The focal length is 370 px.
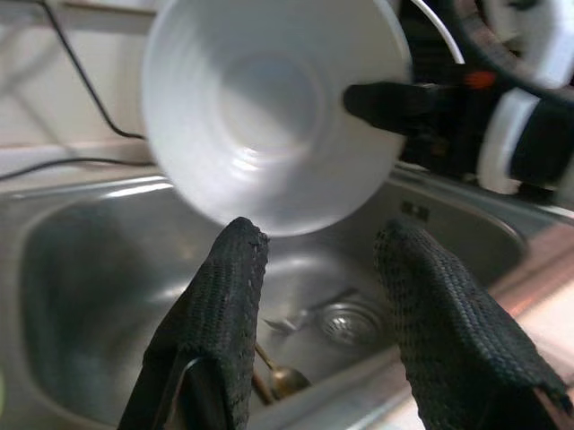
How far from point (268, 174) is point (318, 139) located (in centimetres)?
4.2

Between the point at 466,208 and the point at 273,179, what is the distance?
330 mm

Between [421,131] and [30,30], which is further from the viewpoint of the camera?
[30,30]

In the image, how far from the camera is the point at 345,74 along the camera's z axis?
0.738ft

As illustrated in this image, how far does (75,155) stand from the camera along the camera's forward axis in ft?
1.61

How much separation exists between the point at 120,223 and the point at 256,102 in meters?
0.29

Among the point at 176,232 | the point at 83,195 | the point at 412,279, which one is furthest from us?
the point at 176,232

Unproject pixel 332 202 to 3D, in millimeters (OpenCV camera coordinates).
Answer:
(28, -12, 236)

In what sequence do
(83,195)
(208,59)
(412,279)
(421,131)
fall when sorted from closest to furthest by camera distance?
(412,279)
(421,131)
(208,59)
(83,195)

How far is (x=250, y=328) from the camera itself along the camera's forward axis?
7.0 cm

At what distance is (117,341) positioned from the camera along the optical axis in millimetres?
440

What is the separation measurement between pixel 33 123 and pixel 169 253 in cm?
24.1

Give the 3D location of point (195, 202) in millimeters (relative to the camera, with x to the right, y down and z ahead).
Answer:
(-58, -12, 223)

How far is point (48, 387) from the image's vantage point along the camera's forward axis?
0.644 ft

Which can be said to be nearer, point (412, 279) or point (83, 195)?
point (412, 279)

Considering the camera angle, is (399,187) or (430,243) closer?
(430,243)

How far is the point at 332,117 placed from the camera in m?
0.24

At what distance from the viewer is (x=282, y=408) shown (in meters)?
0.19

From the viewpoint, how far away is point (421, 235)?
0.08 m

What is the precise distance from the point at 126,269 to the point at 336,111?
14.12 inches

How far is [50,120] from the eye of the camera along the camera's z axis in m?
0.47

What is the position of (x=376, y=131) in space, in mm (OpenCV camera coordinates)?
(54, -56, 223)

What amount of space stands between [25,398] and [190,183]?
0.455ft
